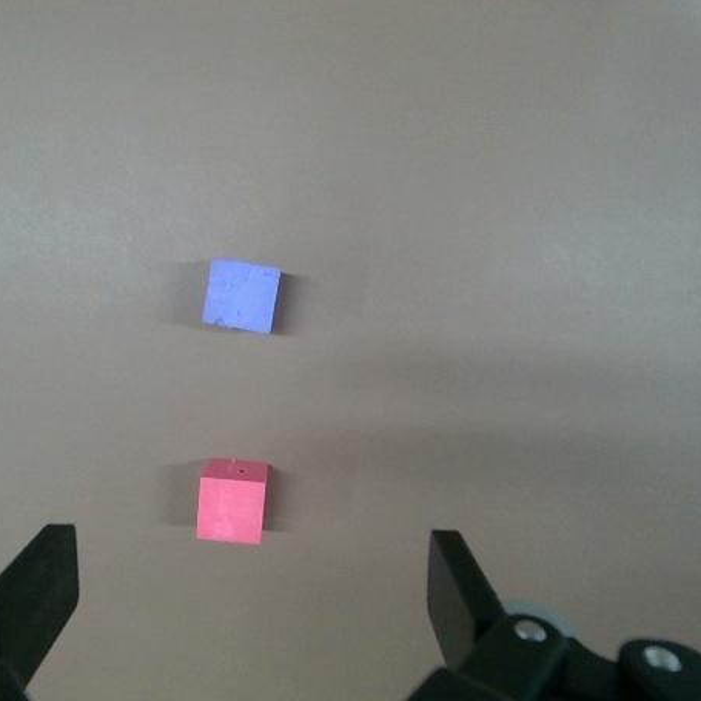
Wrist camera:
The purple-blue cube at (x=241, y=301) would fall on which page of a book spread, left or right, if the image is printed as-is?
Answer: left
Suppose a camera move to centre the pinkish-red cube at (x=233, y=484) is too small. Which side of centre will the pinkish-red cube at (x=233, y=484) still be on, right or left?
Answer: left
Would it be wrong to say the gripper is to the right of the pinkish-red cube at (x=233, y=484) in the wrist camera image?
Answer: no
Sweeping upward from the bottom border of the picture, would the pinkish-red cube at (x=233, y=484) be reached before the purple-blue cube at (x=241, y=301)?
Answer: yes
